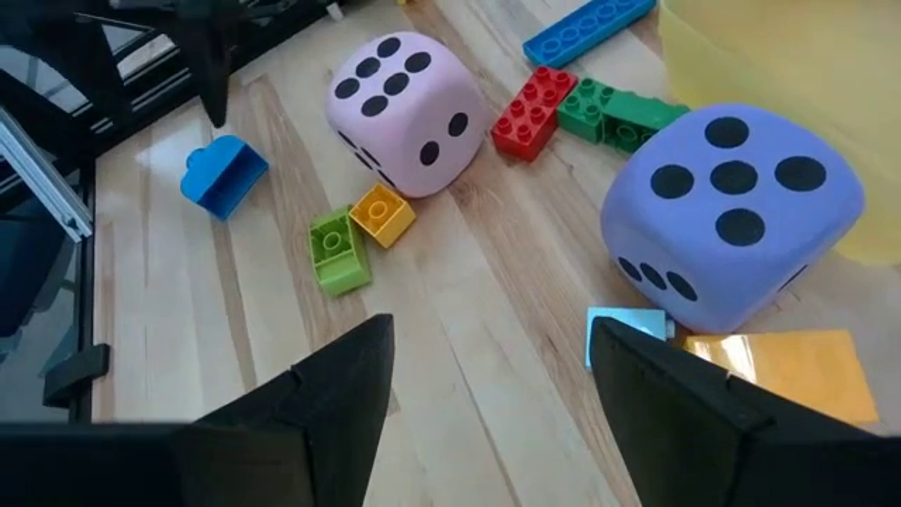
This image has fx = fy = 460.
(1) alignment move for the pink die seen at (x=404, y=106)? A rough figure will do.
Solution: 4 centimetres to the left, 4 centimetres up
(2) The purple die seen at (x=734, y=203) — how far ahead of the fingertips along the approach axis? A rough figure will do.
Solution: 8 centimetres
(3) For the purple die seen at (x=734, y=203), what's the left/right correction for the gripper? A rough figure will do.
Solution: 10 centimetres to the right
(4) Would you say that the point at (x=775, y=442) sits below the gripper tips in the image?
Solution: Yes
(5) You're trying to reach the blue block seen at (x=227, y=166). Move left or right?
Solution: Left
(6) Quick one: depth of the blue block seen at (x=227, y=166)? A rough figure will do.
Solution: 37 centimetres
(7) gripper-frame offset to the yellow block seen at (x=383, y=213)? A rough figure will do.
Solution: 6 centimetres to the left, 3 centimetres down, 21 centimetres forward
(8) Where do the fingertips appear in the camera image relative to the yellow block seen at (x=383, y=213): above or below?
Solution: Below
